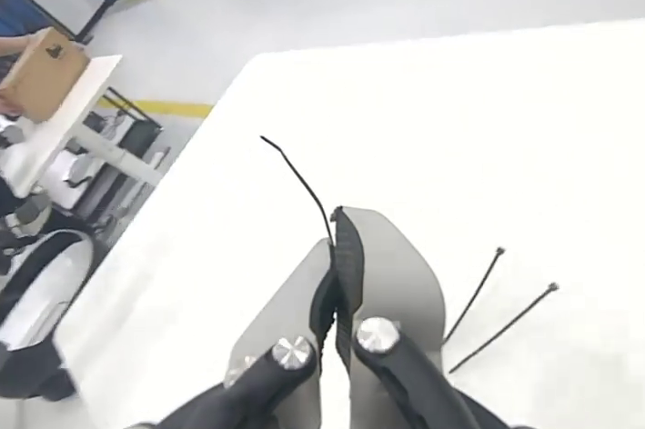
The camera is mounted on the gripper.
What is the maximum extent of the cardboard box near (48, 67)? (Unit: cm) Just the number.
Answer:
30.3
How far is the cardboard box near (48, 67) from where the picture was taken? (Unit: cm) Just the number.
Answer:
147.0
